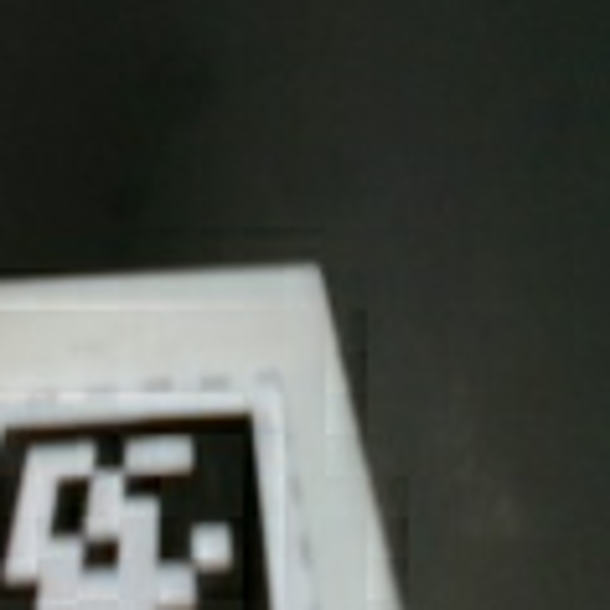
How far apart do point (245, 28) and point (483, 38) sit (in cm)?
3.5

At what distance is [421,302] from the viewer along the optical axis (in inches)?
5.24

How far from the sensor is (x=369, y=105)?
0.410 ft

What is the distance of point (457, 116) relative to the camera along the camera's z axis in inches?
5.01

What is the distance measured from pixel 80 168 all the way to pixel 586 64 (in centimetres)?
7.7

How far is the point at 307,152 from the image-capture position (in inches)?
4.93

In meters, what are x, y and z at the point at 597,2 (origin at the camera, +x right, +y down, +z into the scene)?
(0.042, -0.025, 0.126)

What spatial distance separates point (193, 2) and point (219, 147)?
1.3 cm

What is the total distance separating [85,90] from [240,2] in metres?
0.024

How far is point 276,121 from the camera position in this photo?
0.123 meters

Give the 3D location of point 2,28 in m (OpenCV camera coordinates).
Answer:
(-0.044, -0.023, 0.115)

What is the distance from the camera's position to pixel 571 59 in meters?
0.128

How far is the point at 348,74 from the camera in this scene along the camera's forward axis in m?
0.123

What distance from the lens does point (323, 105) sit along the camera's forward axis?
12.4cm

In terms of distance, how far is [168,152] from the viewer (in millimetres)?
122

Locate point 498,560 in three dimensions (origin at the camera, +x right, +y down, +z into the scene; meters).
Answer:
(0.033, 0.025, 0.145)

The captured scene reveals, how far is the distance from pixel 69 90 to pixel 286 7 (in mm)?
33
